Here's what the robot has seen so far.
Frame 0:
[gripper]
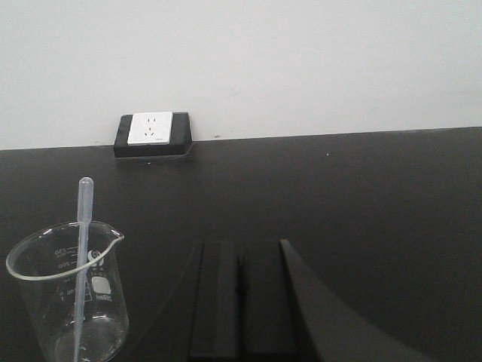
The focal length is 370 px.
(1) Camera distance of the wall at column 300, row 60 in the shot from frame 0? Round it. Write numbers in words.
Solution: seventy-seven centimetres
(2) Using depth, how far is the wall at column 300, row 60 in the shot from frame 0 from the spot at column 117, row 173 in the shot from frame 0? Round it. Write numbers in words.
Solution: forty-three centimetres
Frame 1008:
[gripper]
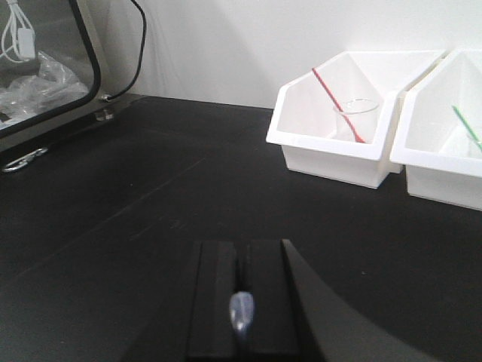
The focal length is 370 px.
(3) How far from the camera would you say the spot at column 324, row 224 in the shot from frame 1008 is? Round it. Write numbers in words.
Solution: forty-one centimetres
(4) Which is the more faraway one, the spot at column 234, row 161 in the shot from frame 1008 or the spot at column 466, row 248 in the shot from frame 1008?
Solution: the spot at column 234, row 161 in the shot from frame 1008
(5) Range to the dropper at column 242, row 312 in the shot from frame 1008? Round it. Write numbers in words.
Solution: eight centimetres
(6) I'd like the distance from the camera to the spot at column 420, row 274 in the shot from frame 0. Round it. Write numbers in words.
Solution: thirty-seven centimetres
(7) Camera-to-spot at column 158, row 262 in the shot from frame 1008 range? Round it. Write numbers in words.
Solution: forty centimetres
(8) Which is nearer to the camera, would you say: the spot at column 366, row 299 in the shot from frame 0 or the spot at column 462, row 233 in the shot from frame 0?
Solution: the spot at column 366, row 299 in the shot from frame 0
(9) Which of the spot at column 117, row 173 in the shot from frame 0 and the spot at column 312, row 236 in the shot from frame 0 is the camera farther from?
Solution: the spot at column 117, row 173 in the shot from frame 0
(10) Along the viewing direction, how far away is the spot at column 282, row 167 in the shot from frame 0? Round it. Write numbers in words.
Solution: sixty-six centimetres
